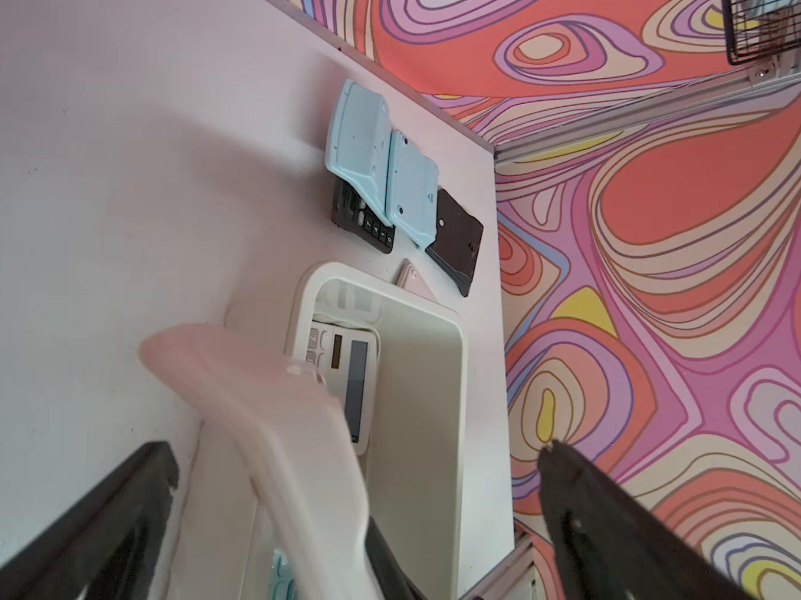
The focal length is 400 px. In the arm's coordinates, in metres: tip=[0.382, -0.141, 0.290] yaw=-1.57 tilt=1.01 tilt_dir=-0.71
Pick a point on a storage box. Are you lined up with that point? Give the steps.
Storage box: pixel (452, 385)
Spot straight below the gripper: (76, 383)
Gap right in the picture ≈ 0.285 m
Gap up in the picture ≈ -0.014 m
Picture right, in the arm's axes = (cos(yaw), sin(yaw)) = (cos(-1.57), sin(-1.57)) = (0.001, -1.000)
Picture up, in the arm's axes = (-sin(yaw), cos(yaw)) = (1.000, 0.001)
Move = gap right * picture right + gap up * picture up = 0.285 * (0.001, -1.000) + (-0.014) * (1.000, 0.001) = (-0.014, -0.285) m
New position = tip + move = (0.382, -0.141) + (-0.014, -0.285) = (0.368, -0.426) m
Distance to move = sqrt((-0.014)^2 + (-0.285)^2) = 0.285 m
Lined up (within 0.02 m)? 0.285 >= 0.02, so no
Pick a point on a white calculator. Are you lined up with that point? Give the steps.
White calculator: pixel (348, 372)
Spot straight below the gripper: (76, 383)
Gap right in the picture ≈ 0.269 m
Gap up in the picture ≈ -0.007 m (measured in the arm's xy plane; from this camera angle, the point appears above the landing spot)
Picture right, in the arm's axes = (cos(yaw), sin(yaw)) = (cos(-1.57), sin(-1.57)) = (0.001, -1.000)
Picture up, in the arm's axes = (-sin(yaw), cos(yaw)) = (1.000, 0.001)
Move = gap right * picture right + gap up * picture up = 0.269 * (0.001, -1.000) + (-0.007) * (1.000, 0.001) = (-0.007, -0.269) m
New position = tip + move = (0.382, -0.141) + (-0.007, -0.269) = (0.375, -0.410) m
Distance to move = sqrt((-0.007)^2 + (-0.269)^2) = 0.269 m
Lined up (within 0.02 m)? 0.269 >= 0.02, so no
